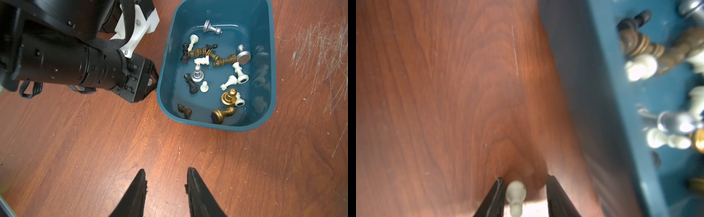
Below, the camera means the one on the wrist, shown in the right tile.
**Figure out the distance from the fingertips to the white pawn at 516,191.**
about 13 mm

